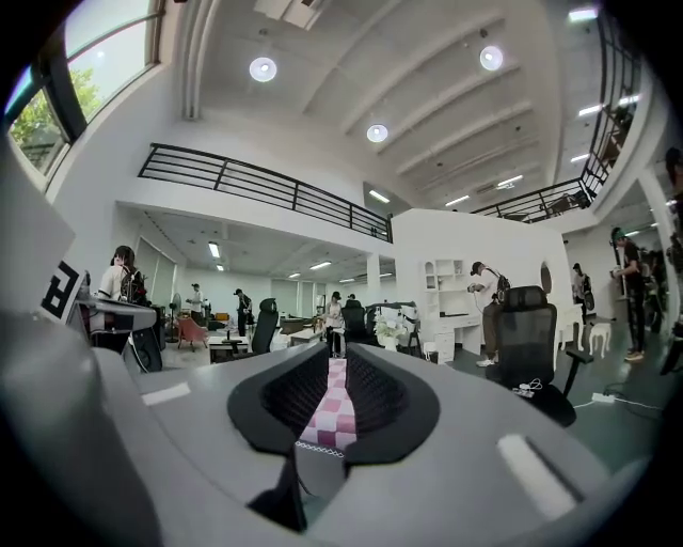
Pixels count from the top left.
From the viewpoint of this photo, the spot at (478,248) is 2.48 meters away.
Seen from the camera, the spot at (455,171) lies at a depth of 4.24 meters.
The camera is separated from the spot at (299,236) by 2.93 meters.
